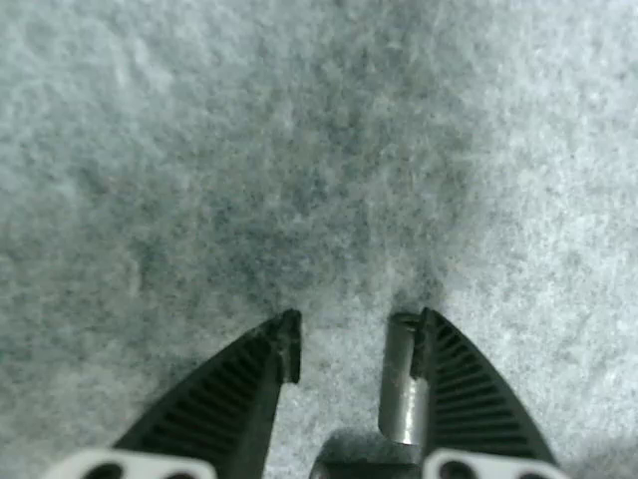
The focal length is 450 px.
### distance from camera to point [181, 239]? Report lengths in inches.
about 4.5 in

### What's the straight distance from point [608, 456] over to point [420, 101]? Report lengths in inches.
about 6.4 in

### how far is it point [417, 241] to point [389, 66]
Report lengths in inches.
about 2.0 in

### What's nearer the camera in this picture, point [420, 101] or point [608, 456]?
point [420, 101]

### Find the distance between point [222, 424] and point [181, 239]. Report lengths in inches.
about 1.9 in

### What's the range from the camera to point [310, 60]? Report lengths in inches.
about 4.7 in

### Please tell me whether point [222, 424] or point [389, 66] is farther from the camera.
point [389, 66]

### Find the distance between point [417, 241] and the camera. Report lengths in inches.
about 5.5 in

